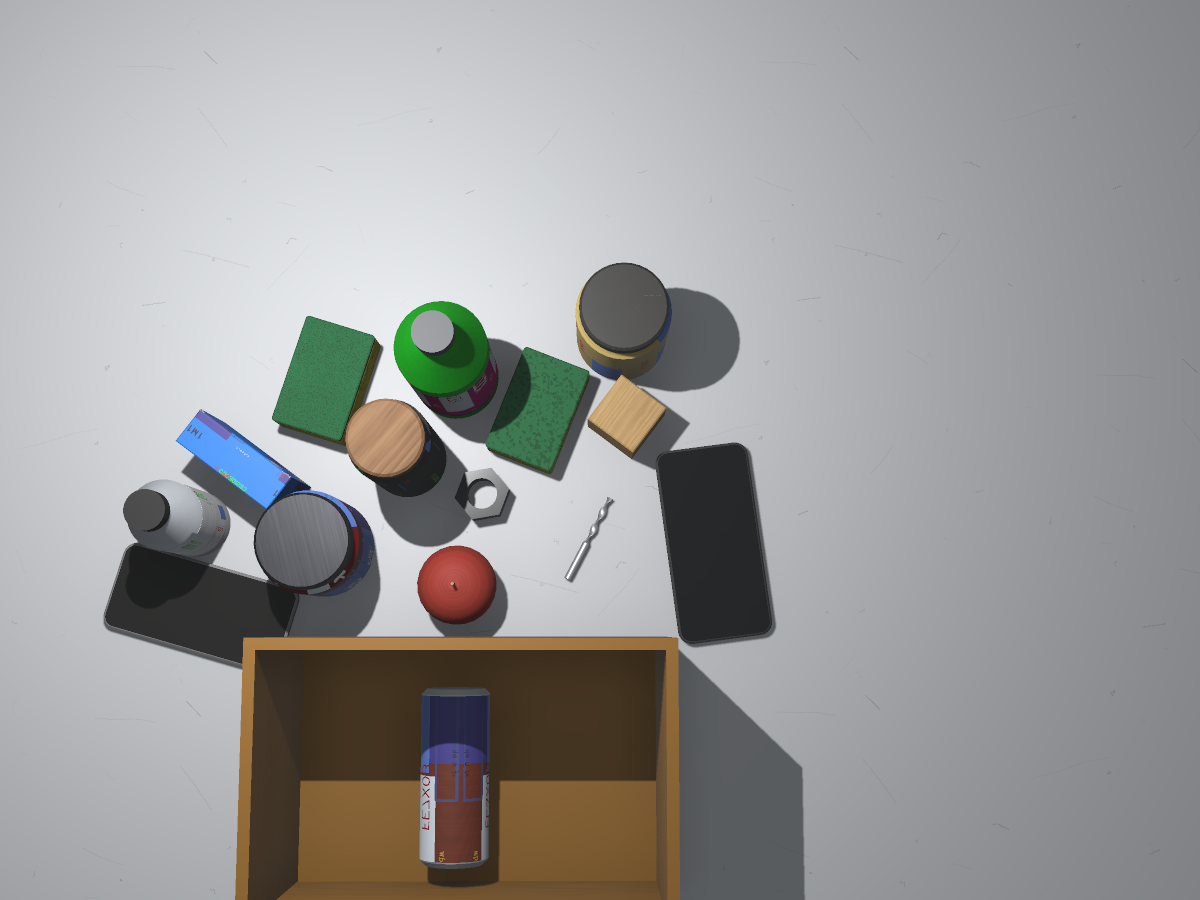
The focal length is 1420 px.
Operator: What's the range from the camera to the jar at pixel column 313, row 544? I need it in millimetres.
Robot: 1056 millimetres
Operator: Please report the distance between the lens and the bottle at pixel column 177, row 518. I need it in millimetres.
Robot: 1043 millimetres
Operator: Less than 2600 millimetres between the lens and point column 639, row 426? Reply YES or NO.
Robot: YES
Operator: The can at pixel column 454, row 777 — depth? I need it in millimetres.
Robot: 1080 millimetres
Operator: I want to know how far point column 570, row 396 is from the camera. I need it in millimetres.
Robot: 1147 millimetres
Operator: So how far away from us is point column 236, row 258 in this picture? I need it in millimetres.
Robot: 1187 millimetres
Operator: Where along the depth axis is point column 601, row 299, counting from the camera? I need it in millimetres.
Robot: 1065 millimetres
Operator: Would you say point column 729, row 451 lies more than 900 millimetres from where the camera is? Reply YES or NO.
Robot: YES
